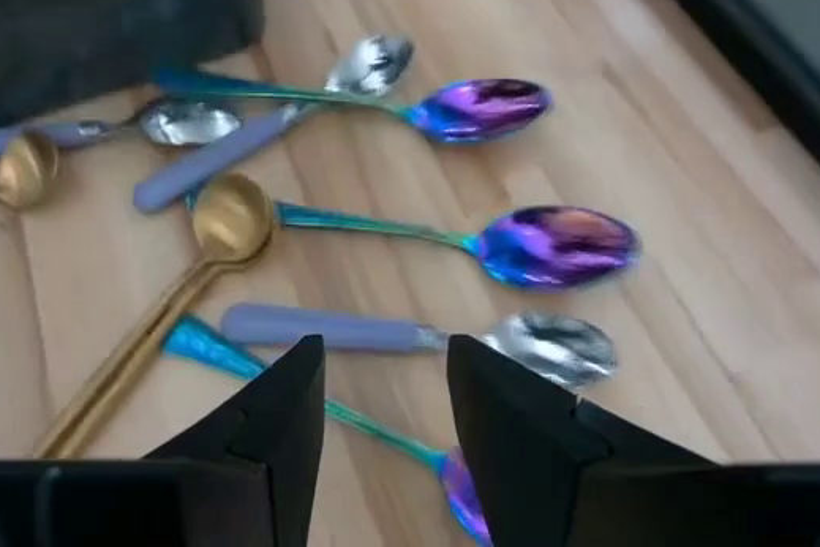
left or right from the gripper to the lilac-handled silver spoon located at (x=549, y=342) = right
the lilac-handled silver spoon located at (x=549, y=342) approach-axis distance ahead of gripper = 10.1 cm
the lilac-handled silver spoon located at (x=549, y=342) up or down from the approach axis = down
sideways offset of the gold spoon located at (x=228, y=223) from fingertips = left: 6.9 cm
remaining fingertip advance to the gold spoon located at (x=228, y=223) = 14.6 cm
